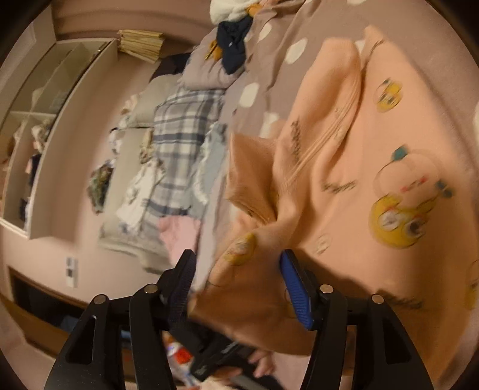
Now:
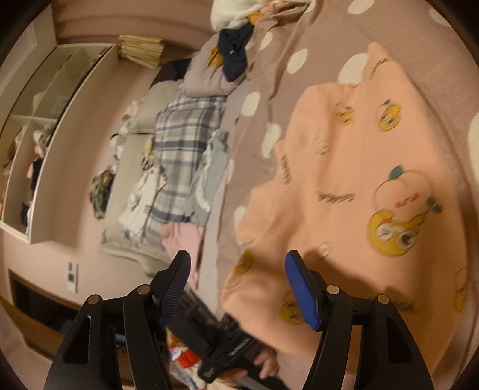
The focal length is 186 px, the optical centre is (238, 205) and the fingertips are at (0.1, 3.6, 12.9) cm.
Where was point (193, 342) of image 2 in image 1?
[185, 337]
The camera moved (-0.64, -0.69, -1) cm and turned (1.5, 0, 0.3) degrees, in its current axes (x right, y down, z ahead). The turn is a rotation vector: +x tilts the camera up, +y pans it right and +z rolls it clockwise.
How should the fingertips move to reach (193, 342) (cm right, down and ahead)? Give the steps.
Match in image 1: (185, 337)
Lens distortion: too large to triangulate
Depth ≈ 14.8 cm
Right of the camera ≈ -4.6 cm
Down from the camera ≈ 13.9 cm
Offset = (right, down, depth) - fingertips = (-4.6, 13.9, 14.8) - (0.1, 3.6, 12.9) = (-4.7, 10.3, 1.9) cm
Is that point where the fingertips would close? no
